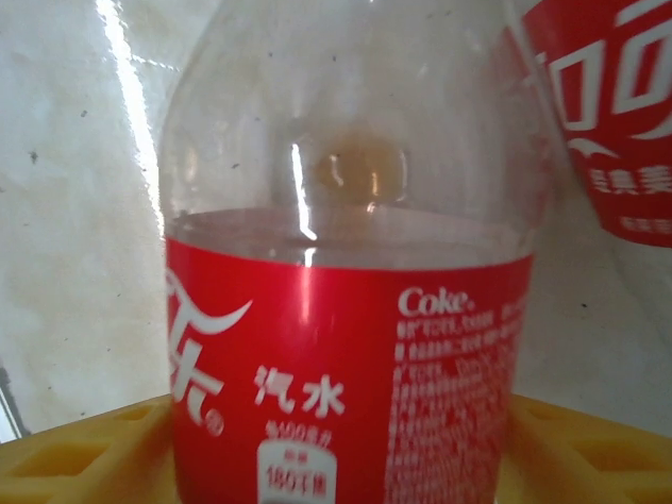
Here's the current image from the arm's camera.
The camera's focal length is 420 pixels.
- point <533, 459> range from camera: 0.07 m
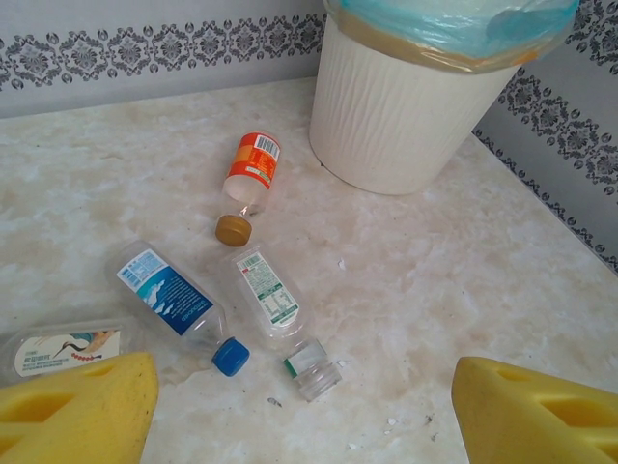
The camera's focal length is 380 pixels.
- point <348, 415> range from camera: 0.37 m
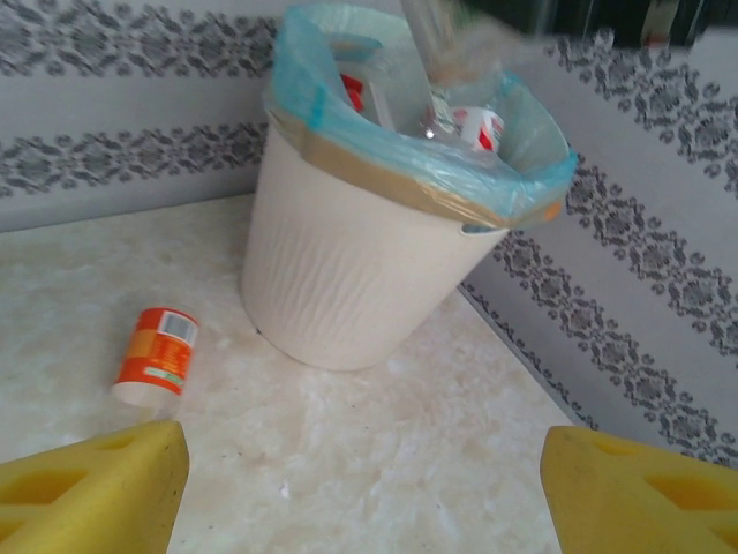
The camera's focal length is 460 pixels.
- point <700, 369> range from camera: 0.54 m
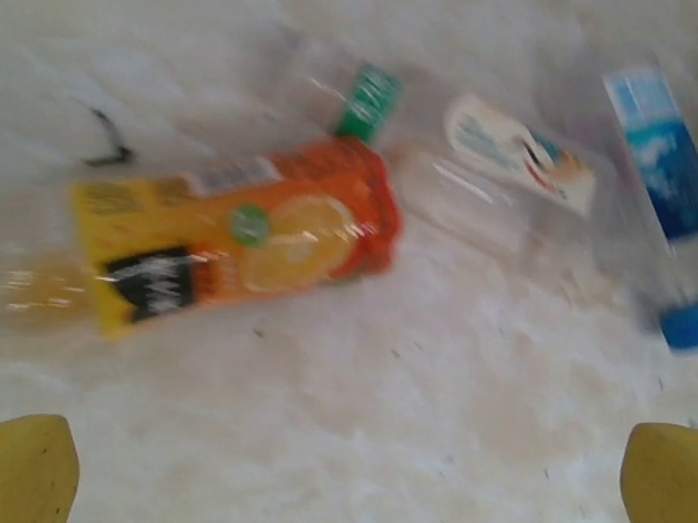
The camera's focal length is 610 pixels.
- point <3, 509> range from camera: 0.08 m
